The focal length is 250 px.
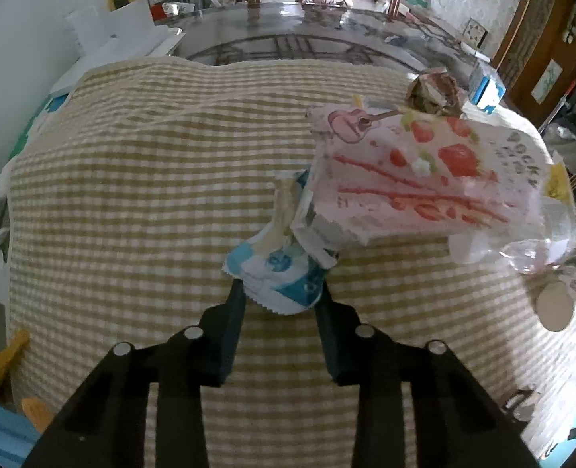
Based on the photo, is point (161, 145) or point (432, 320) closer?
point (432, 320)

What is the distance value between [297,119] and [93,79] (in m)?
0.249

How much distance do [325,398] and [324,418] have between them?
0.014m

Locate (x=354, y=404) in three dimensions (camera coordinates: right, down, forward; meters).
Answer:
(0.039, 0.098, 0.112)

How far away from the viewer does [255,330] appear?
0.418 feet

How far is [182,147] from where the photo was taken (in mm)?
167

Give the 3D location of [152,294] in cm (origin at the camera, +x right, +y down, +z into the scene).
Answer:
(-8.2, 3.8, 13.0)

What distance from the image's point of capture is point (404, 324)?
0.131m

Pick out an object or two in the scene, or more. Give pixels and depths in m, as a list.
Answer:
- pink Pocky box (422, 177): 0.093 m
- checked tablecloth (143, 197): 0.153 m

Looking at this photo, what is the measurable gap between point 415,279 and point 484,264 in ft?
0.244

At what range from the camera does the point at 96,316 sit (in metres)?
0.120

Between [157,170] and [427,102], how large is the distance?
233mm

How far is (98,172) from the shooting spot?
0.140m

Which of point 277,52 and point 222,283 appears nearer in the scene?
point 222,283

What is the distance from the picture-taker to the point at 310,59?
0.240 meters

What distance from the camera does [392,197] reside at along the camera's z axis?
0.096 metres

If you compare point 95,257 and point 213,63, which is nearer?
point 95,257

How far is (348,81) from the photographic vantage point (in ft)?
0.719
